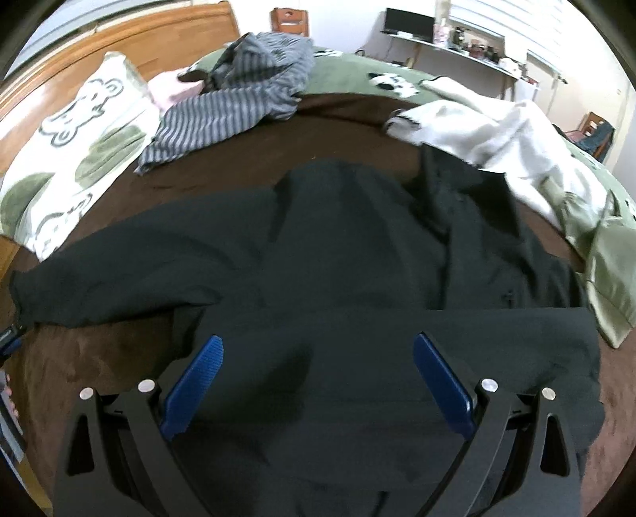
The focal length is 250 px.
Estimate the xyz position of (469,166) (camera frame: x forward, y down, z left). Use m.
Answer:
(0.335, -0.168, -0.261)

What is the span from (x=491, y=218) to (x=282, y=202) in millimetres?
301

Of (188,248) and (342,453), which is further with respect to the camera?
(188,248)

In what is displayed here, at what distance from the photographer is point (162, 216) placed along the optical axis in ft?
0.941

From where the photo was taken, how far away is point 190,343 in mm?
182

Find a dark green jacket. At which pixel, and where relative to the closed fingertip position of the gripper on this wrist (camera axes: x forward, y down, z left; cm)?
[358,255], offset (12.7, -4.6, -4.3)

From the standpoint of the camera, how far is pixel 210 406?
0.153 meters

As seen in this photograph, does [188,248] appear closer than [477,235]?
Yes

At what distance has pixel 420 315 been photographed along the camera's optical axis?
0.610 ft

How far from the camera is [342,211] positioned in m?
0.291

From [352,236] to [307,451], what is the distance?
8.56 inches

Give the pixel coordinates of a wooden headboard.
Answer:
[131,44]

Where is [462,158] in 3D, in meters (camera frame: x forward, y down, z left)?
(0.411, -0.222, -0.307)

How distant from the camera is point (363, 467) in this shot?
136 millimetres

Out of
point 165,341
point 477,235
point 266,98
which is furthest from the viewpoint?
point 266,98

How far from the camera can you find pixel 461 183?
1.080ft

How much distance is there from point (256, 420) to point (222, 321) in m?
0.090

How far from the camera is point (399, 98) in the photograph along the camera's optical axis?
419mm

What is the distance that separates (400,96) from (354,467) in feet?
2.006
